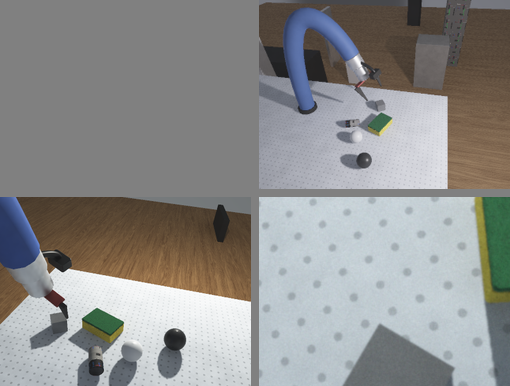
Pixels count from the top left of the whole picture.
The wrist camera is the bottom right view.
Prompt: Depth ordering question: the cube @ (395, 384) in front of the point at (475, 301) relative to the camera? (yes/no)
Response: Yes.

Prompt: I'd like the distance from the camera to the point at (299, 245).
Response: 221 mm.

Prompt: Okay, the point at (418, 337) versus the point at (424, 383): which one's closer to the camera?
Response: The point at (424, 383).

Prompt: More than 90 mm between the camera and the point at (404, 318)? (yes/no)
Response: Yes.

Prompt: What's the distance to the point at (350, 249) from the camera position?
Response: 215 mm.

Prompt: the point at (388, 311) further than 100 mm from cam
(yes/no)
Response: Yes.

